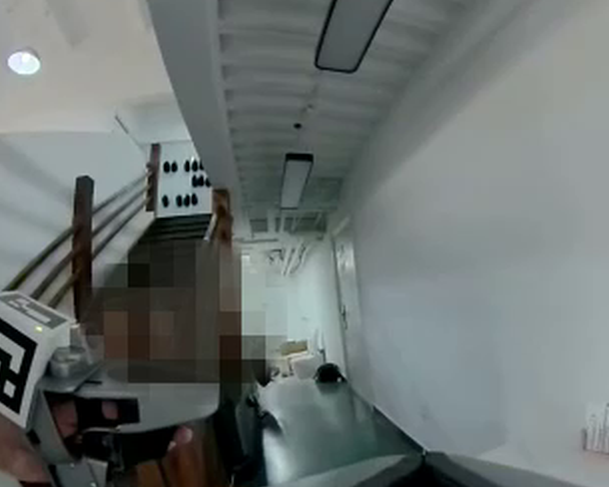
### Is it point [222, 230] or point [430, 192] that's closer to the camera?
Point [430, 192]

### i need the depth for point [272, 44]
1.67 meters

### Tell me which of point [278, 406] and point [342, 118] is more distant from the lens.
Point [278, 406]

### Can you estimate how far point [340, 114] is from point [278, 406]?
3.28 meters

### Pick the farther one: point [340, 114] or point [316, 420].
Point [316, 420]

### How far are point [272, 44] and point [222, 230] from each other?
1.72 meters

